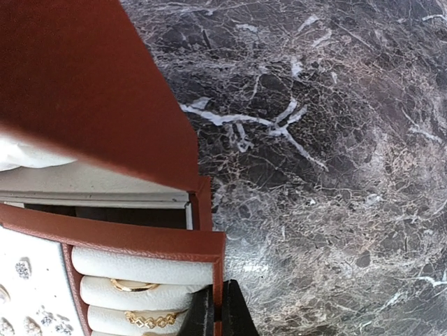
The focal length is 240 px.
In this image, the depth of the spot at pixel (109, 320) is roughly eight centimetres.
The camera sees the spot at pixel (164, 11) at a depth of sixteen centimetres.
The range from the camera to the spot at pixel (183, 285) is eight centimetres.
From where the picture was taken, the spot at pixel (266, 162) is about seventeen centimetres away.
The spot at pixel (366, 103) is at a depth of sixteen centimetres.
distance from the spot at pixel (141, 323) to the spot at pixel (380, 35) is roughly twenty-five centimetres
The camera is separated from the spot at pixel (141, 323) by eight centimetres.
